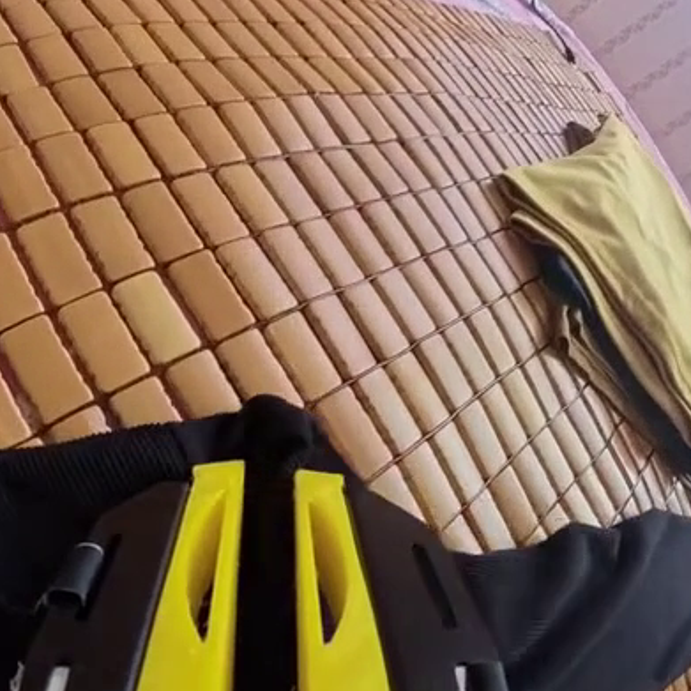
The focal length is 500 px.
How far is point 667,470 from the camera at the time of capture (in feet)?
1.243

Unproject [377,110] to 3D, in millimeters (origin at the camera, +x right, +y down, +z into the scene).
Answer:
(25, -165, 338)

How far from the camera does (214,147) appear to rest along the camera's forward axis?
24.6 cm

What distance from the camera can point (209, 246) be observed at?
22.2 cm

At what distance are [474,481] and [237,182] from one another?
0.193 metres

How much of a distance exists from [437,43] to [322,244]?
33.2 centimetres

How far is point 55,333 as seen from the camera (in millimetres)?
170

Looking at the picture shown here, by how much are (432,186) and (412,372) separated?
0.146m

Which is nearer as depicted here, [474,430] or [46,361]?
[46,361]

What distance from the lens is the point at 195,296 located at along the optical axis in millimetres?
205

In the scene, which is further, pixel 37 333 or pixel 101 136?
pixel 101 136

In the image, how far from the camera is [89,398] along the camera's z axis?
16.5 cm

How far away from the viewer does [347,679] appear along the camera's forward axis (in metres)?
0.064

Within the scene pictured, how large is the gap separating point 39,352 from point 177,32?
23.0 cm

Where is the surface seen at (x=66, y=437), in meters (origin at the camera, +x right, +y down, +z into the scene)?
(-0.098, 0.029, 0.155)

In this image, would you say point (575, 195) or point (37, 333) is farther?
point (575, 195)

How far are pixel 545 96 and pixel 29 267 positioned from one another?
59.5cm

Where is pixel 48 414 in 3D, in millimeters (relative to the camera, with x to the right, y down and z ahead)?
(-105, 20, 155)

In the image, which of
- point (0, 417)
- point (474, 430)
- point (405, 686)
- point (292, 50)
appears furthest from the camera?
point (292, 50)

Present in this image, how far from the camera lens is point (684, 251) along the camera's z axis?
0.494 metres

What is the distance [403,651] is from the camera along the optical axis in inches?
2.74

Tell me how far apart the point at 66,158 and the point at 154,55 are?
4.01 inches

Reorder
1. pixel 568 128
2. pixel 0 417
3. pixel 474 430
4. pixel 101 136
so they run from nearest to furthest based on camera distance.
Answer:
pixel 0 417, pixel 101 136, pixel 474 430, pixel 568 128
